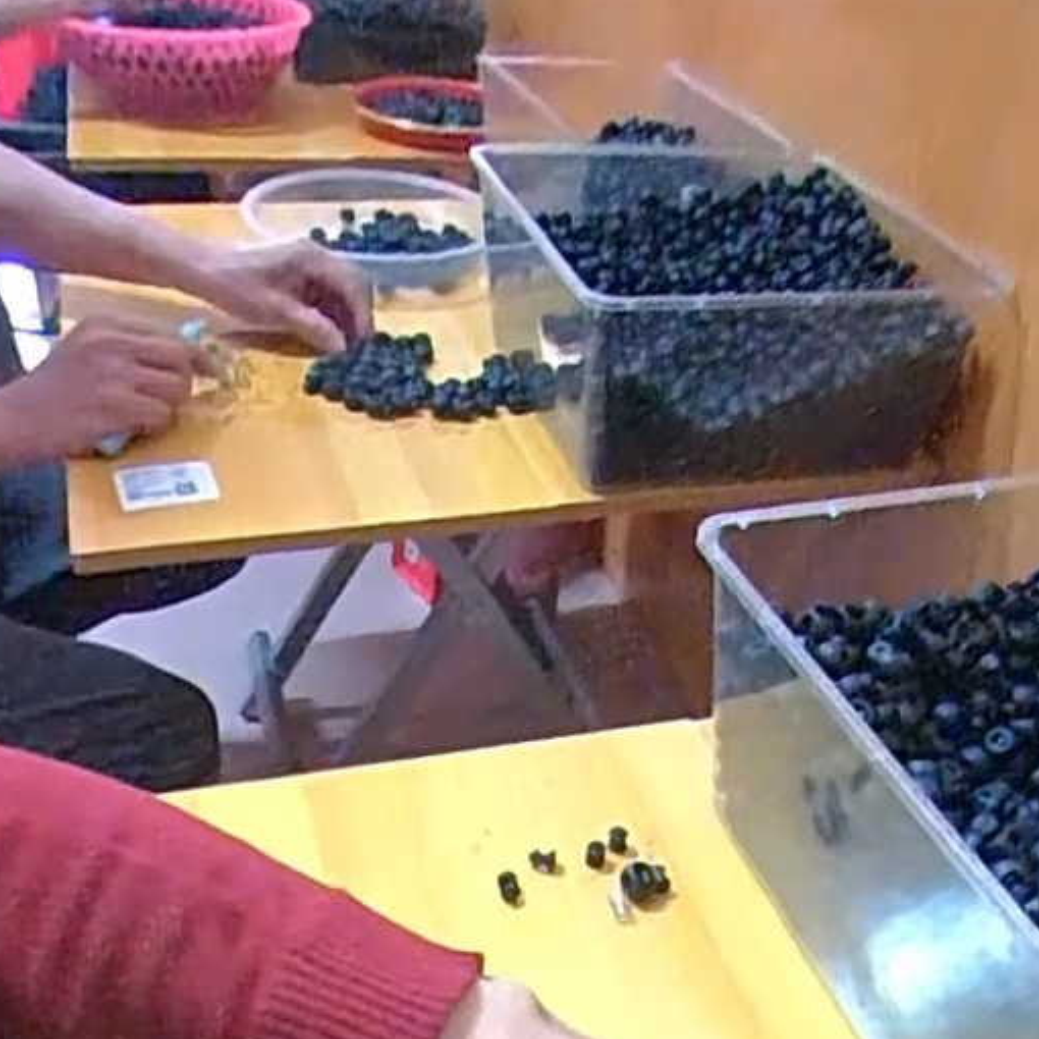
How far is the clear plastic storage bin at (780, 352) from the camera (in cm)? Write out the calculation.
Endpoints: (493, 321), (1021, 321)
Physical size ≈ 41.2 cm
Size in pixels = 1021 − 493 = 528 px
Focal length ≈ 1230 px
Depth = focal length × physical size ÷ size in pixels = 1230 × 41.2 ÷ 528 = 96.0 cm
